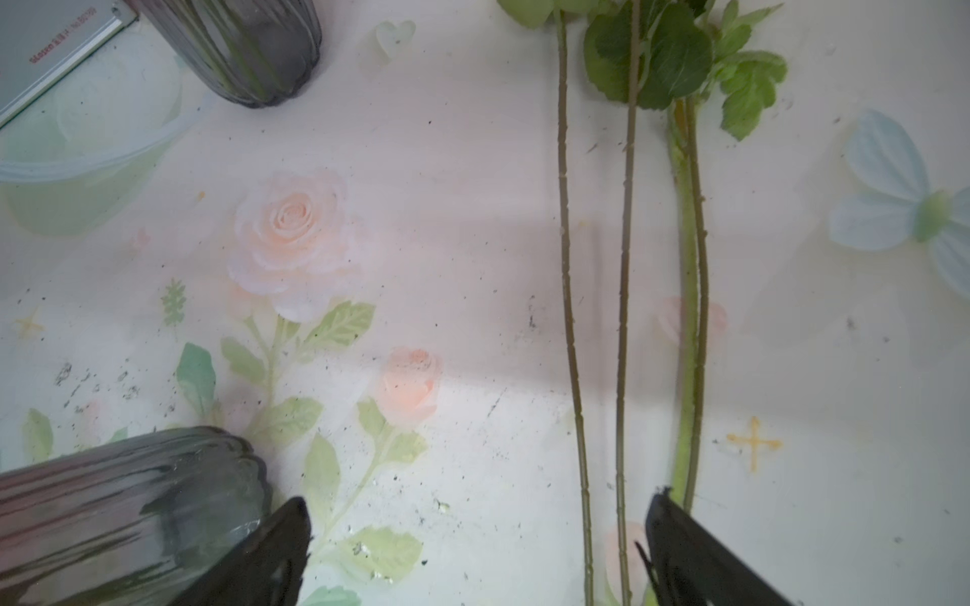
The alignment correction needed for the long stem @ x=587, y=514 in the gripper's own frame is 6cm right and 9cm down.
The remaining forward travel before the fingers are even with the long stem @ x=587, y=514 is 6cm.
